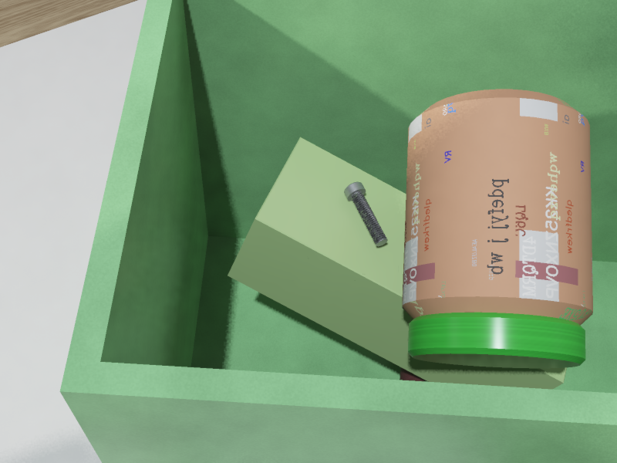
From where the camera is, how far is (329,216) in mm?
358

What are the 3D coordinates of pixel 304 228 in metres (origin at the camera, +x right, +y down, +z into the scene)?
(-0.002, -0.001, 0.351)

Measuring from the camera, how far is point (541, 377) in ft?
1.170

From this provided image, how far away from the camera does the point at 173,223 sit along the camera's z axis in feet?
1.191

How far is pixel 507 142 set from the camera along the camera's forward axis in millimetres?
294

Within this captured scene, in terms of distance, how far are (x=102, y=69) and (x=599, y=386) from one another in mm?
410

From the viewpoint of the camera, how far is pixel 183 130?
375 millimetres

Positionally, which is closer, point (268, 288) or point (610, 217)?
point (268, 288)

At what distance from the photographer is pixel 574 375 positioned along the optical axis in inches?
18.80

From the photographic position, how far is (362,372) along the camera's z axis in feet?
1.547

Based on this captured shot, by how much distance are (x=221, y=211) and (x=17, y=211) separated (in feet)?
0.466

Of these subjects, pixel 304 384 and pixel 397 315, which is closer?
pixel 304 384

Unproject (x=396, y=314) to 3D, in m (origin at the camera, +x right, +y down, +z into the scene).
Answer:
(0.040, 0.038, 0.362)

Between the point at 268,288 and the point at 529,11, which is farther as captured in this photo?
the point at 268,288

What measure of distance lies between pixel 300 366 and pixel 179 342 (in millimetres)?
90

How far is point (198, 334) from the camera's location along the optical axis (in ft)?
1.572

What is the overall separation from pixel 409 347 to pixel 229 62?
16.5cm
